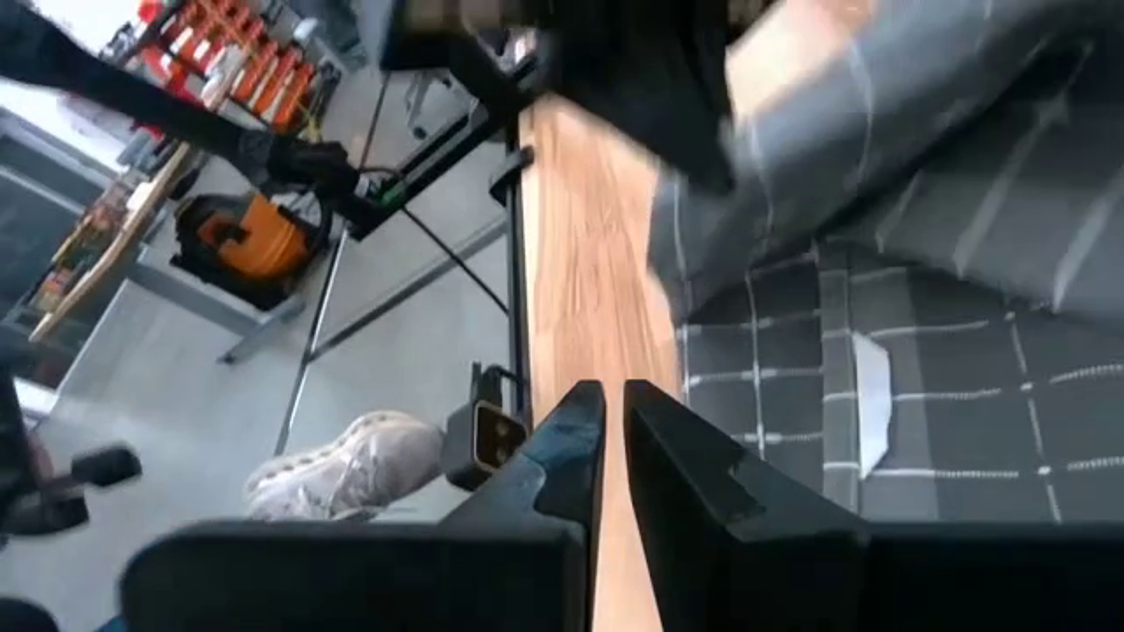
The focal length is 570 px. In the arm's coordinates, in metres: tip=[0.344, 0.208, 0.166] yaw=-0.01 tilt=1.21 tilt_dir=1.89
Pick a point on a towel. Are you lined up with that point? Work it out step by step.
Towel: pixel (914, 404)
Where the gripper would land, going straight down: (889, 596)
Gap right in the image ≈ 0.034 m
Gap up in the image ≈ 0.065 m
Image right, in the arm's axes = (cos(yaw), sin(yaw)) = (cos(-0.01), sin(-0.01)) = (1.000, -0.010)
Image up, in the arm's axes = (-sin(yaw), cos(yaw)) = (0.010, 1.000)
Move = gap right × image right + gap up × image up = 0.034 × (1.000, -0.010) + 0.065 × (0.010, 1.000) = (0.035, 0.065) m
New position = tip + move = (0.344, 0.208) + (0.035, 0.065) = (0.379, 0.273) m
Length of the move = √(0.035² + 0.065²) = 0.074 m
Lined up (within 0.02 m)? 0.074 ≥ 0.02, so no
